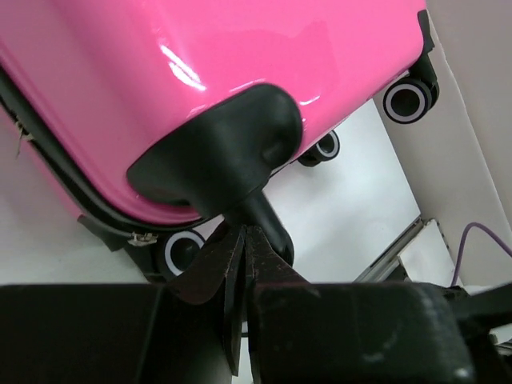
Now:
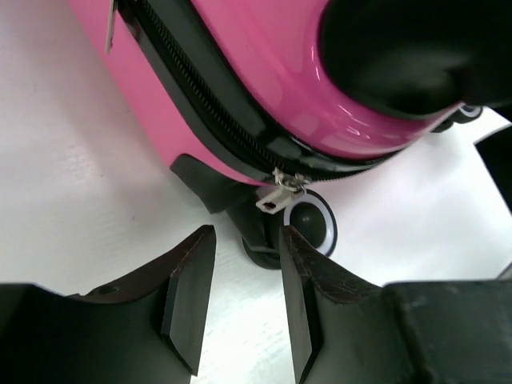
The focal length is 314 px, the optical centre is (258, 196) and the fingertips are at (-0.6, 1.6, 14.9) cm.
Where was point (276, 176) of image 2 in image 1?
[134, 236]
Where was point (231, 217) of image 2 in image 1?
[128, 253]
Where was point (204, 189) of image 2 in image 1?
[102, 235]
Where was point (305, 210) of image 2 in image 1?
[186, 243]
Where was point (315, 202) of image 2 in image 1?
[193, 235]
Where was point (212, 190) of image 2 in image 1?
[110, 238]
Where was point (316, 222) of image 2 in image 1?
[196, 249]
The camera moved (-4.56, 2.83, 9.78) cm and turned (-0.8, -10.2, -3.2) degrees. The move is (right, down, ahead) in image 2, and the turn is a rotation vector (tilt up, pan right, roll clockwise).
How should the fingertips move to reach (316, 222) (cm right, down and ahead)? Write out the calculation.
In image 1: (196, 249)
Lens distortion: small
With the camera's turn undone = (196, 249) rotated by (0.8, 10.2, 3.2) degrees = (250, 242)
Shift in x = 250 - 316 = -66 px
Pixels from centre = 250 - 258 = -8 px
Depth = (focal length * move right - pixels from centre * move ahead) / shift = (314 * (-4.56) - (-8) * 9.78) / (-66) = (-1431.84 - (-78.24)) / (-66) = -1353.6 / (-66) = 20.5 cm
Right of the camera = (x - centre x) * depth / focal length = (316 - 258) * 20.5 / 314 = 3.8 cm
Down from the camera = (y - centre y) * depth / focal length = (222 - 196) * 20.5 / 314 = 1.7 cm
From the fingertips = (right, down, depth) - fingertips = (3.8, 1.7, 20.5) - (-0.6, 1.6, 14.9) = (4.4, 0.1, 5.6) cm
Between the fingers? no
